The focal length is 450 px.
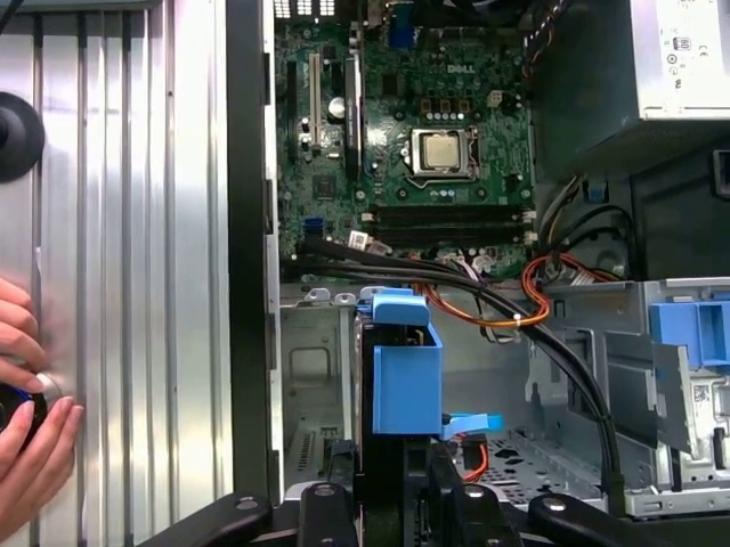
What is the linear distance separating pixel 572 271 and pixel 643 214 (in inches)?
4.23

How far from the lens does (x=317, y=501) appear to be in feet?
0.337

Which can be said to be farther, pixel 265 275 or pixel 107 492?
pixel 107 492

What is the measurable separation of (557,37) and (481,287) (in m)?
0.233

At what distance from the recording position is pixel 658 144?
33.3 cm

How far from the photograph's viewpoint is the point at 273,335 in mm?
250

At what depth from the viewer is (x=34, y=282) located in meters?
0.406

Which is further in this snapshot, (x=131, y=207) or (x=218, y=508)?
(x=131, y=207)

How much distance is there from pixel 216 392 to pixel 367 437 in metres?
0.312

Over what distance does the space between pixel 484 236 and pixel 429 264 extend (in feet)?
0.298

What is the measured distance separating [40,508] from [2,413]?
103mm

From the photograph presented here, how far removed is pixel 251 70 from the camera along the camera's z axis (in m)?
0.255

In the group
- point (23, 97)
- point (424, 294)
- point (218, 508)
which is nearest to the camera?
point (218, 508)

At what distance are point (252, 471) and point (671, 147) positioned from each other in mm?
370

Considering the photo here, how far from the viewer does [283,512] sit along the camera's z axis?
10.7 centimetres

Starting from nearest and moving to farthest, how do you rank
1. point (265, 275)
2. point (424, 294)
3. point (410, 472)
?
point (410, 472) → point (265, 275) → point (424, 294)

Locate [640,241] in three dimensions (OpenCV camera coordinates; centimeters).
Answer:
(26.4, -3.7, 42.9)

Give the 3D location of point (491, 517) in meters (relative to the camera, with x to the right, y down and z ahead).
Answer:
(0.027, 0.051, 0.095)

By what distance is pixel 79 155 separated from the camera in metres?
0.413

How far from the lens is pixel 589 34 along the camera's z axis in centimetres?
34.0

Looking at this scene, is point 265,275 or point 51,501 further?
point 51,501

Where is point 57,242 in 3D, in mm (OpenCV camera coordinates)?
(-281, -34, 407)

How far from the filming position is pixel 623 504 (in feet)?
0.858
